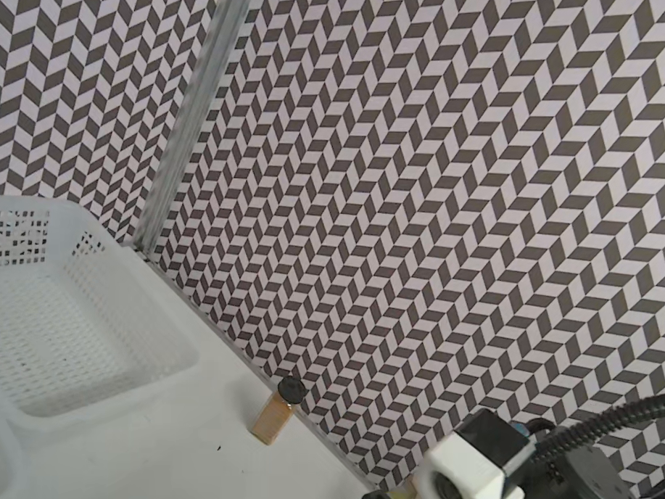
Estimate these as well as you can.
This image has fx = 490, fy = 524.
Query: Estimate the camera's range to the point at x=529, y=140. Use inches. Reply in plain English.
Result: It's 25.9 inches away.
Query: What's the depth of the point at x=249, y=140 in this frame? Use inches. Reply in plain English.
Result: Close to 33.4 inches.
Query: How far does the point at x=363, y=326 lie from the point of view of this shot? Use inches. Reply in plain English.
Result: Close to 31.4 inches.
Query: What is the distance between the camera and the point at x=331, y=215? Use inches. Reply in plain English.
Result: Maybe 31.5 inches.
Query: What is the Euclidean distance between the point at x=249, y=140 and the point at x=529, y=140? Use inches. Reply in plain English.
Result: roughly 17.2 inches
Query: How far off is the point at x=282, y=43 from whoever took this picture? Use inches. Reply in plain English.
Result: Maybe 31.3 inches.
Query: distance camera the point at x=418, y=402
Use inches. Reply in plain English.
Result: I'd estimate 30.4 inches.
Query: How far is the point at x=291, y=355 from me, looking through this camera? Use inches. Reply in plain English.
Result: Around 34.3 inches.
